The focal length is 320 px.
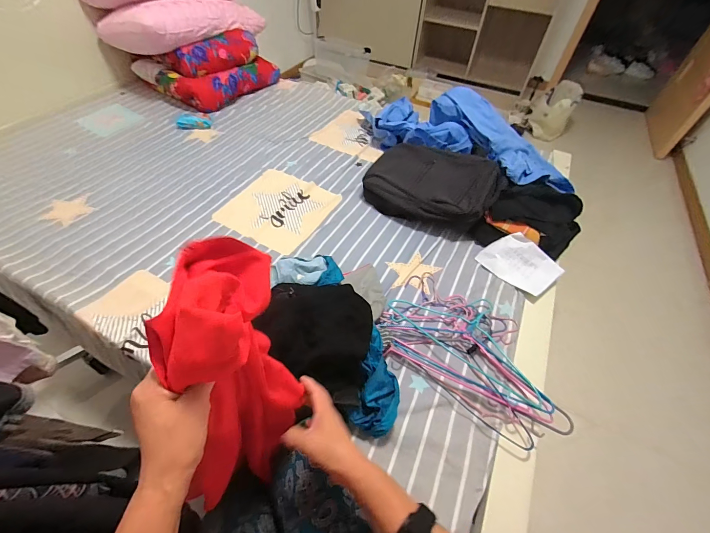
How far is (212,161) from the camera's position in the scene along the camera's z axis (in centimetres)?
128.0

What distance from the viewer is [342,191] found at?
119.8 cm

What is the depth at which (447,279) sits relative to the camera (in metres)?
0.942

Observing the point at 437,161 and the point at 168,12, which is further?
the point at 168,12

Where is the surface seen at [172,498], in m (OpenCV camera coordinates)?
(-0.149, 0.188, 0.259)

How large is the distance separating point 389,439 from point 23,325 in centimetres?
96.8

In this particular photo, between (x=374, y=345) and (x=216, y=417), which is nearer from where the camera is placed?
(x=216, y=417)

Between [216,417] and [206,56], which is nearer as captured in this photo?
[216,417]

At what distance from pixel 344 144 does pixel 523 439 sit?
1.226 m

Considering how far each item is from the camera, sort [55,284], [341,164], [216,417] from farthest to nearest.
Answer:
[341,164] > [55,284] > [216,417]

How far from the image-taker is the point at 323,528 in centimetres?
44.8

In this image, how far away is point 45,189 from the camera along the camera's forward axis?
3.693ft

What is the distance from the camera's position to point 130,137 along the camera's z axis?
1361 millimetres

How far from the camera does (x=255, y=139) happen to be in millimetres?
1362

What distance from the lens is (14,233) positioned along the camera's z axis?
97.9 centimetres

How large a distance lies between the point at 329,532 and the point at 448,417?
13.74 inches

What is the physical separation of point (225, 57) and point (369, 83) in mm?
1320

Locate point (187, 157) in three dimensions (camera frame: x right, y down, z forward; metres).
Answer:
(-0.674, -0.438, 1.287)

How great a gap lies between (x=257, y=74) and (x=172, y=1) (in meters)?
0.411

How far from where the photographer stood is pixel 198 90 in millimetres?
1418

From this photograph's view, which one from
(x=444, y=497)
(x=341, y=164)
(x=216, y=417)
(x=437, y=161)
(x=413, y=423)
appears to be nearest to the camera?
(x=216, y=417)

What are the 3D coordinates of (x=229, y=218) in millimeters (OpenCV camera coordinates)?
(-422, -161, 1072)

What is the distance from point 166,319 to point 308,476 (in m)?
0.365
